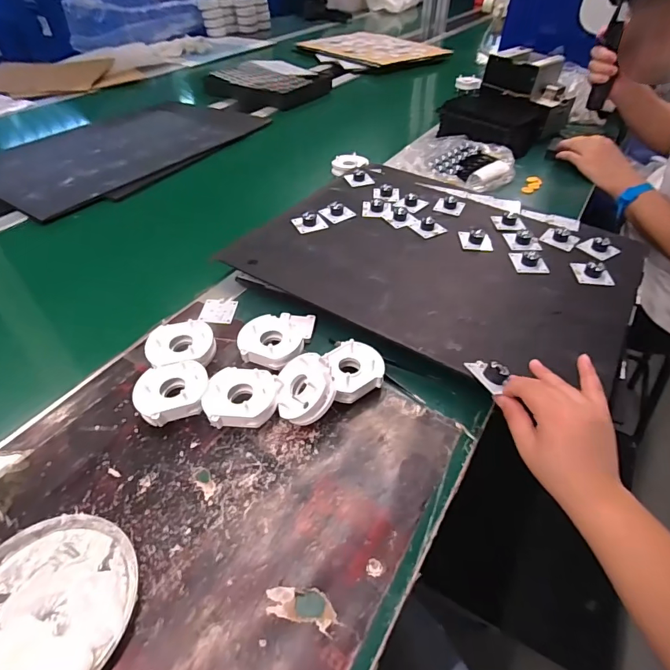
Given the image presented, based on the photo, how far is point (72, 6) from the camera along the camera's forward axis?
68.30 inches

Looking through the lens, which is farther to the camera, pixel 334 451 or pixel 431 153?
pixel 431 153

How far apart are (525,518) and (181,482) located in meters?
0.62

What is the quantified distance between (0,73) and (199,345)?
4.877 feet

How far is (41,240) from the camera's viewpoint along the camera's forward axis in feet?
2.41

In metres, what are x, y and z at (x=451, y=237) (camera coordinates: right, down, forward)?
(0.171, -0.143, 0.619)

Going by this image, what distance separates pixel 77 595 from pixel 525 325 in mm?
484

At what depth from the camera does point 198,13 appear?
1.85 m

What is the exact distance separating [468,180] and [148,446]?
716mm

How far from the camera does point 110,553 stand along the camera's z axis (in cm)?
34.1

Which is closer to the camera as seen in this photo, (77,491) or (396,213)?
(77,491)

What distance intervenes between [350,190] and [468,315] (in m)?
0.34

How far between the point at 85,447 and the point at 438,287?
422 millimetres

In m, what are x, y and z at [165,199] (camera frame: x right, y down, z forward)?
(-0.321, -0.257, 0.804)

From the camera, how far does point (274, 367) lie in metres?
0.46

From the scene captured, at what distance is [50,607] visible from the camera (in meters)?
0.31

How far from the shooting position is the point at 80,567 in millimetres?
334

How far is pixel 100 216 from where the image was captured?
2.493 ft

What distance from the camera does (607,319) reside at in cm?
48.3

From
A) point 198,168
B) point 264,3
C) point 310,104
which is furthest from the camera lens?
point 264,3

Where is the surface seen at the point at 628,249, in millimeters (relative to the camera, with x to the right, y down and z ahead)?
(412, -120, 593)

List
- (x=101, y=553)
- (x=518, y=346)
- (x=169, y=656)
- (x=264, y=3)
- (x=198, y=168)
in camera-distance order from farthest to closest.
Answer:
(x=264, y=3), (x=198, y=168), (x=518, y=346), (x=101, y=553), (x=169, y=656)

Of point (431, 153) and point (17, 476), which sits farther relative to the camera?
point (431, 153)
